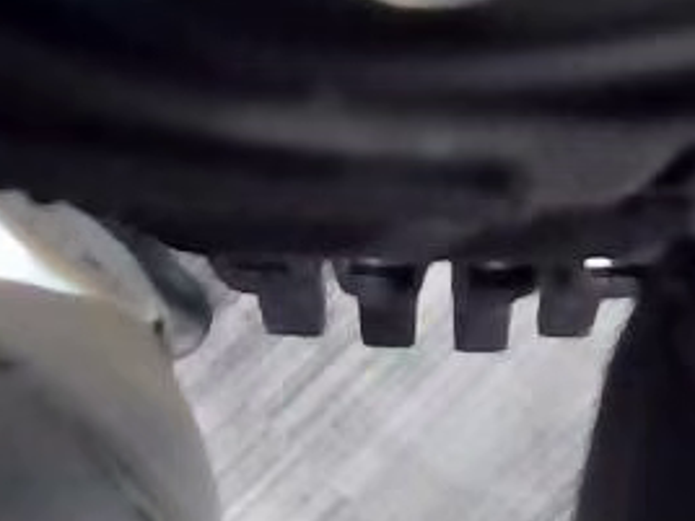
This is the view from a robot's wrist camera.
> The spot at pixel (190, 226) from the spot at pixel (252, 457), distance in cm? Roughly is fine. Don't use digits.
Fifty-seven centimetres
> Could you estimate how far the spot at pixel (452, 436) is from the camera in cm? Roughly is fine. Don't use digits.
Sixty-three centimetres
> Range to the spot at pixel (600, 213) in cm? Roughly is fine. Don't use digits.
Six centimetres
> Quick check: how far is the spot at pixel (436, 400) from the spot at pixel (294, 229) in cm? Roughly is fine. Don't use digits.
Fifty-seven centimetres
